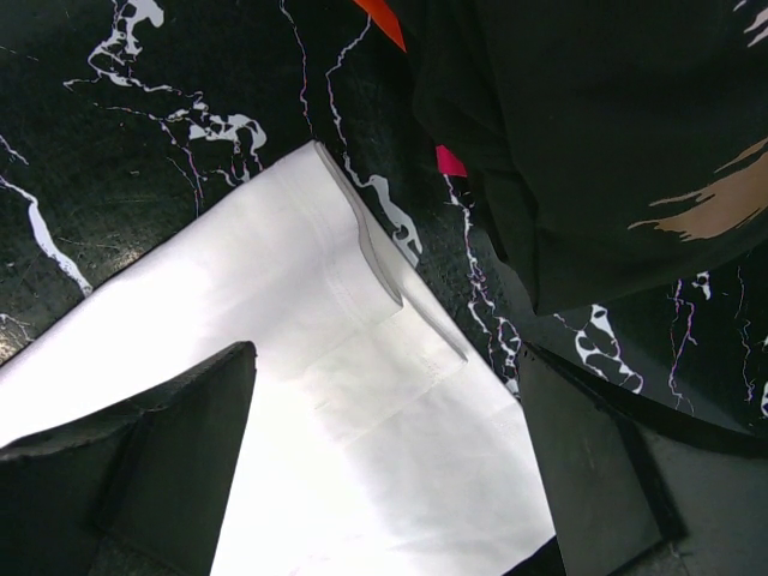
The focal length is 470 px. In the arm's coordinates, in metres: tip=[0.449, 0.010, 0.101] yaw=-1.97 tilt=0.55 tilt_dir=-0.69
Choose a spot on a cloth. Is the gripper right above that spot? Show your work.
Cloth: pixel (388, 462)
Where the gripper would land: (354, 274)
Offset right in the image: about 0.018 m
Offset up in the image: about -0.122 m
Image right, in the arm's axes = (cos(yaw), sin(yaw)) = (cos(-1.97), sin(-1.97)) = (-0.389, -0.921)
Image up, in the arm's axes = (-sin(yaw), cos(yaw)) = (0.921, -0.389)
Move = offset right * image right + offset up * image up = 0.018 * (-0.389, -0.921) + (-0.122) * (0.921, -0.389) = (-0.119, 0.031) m
Goal = tip + move = (0.449, 0.010) + (-0.119, 0.031) = (0.330, 0.041) m
Distance to move = sqrt((-0.119)^2 + 0.031^2) = 0.123 m
Lined up (within 0.02 m)? 0.123 >= 0.02, so no
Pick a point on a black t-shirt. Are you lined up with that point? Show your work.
Black t-shirt: pixel (606, 120)
Where the gripper would land: (354, 274)
Offset right in the image: about 0.057 m
Offset up in the image: about 0.070 m
Image right, in the arm's axes = (cos(yaw), sin(yaw)) = (cos(-1.97), sin(-1.97)) = (-0.389, -0.921)
Image up, in the arm's axes = (-sin(yaw), cos(yaw)) = (0.921, -0.389)
Move = offset right * image right + offset up * image up = 0.057 * (-0.389, -0.921) + 0.070 * (0.921, -0.389) = (0.042, -0.080) m
Goal = tip + move = (0.449, 0.010) + (0.042, -0.080) = (0.491, -0.070) m
Distance to move = sqrt(0.042^2 + (-0.080)^2) = 0.090 m
Lined up (within 0.02 m)? 0.090 >= 0.02, so no
